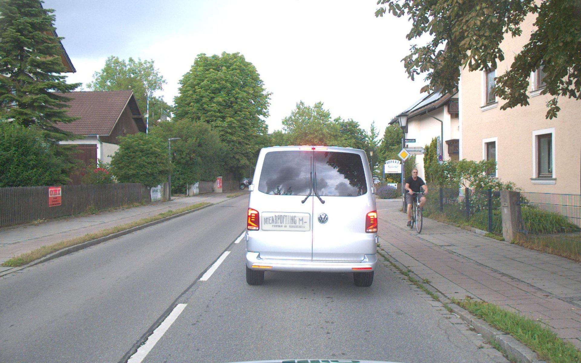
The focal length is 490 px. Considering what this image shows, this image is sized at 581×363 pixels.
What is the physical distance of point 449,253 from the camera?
10.0m

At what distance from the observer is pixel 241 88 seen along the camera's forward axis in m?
53.7

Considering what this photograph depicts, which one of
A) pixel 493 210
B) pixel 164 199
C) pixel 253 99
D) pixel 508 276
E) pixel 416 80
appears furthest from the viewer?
pixel 253 99

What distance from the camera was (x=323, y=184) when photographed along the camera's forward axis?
641 cm

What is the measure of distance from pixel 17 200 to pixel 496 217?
13.1m

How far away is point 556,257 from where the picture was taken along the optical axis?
8813 millimetres

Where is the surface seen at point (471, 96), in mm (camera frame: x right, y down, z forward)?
(7631, -3404, 21235)

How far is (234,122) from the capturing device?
49.4 meters

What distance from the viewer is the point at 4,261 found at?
8.70 metres

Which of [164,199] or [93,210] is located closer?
[93,210]

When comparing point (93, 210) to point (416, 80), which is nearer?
point (416, 80)

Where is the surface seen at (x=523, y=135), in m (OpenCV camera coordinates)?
(7.99, -1.43, 17.11)

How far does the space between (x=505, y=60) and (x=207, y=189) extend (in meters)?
40.0

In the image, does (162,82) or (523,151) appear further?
(162,82)

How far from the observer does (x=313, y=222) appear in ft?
20.7

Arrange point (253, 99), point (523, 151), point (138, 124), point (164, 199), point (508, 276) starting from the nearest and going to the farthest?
point (508, 276), point (523, 151), point (164, 199), point (138, 124), point (253, 99)

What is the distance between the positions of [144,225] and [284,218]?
978cm

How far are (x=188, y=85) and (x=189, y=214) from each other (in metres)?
32.7

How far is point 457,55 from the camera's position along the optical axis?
7.38m

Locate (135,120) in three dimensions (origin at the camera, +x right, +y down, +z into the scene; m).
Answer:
(-15.67, -5.38, 47.84)

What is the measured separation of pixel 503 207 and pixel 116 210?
15869 millimetres

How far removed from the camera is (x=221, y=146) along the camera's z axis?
148 feet

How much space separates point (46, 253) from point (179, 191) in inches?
1160
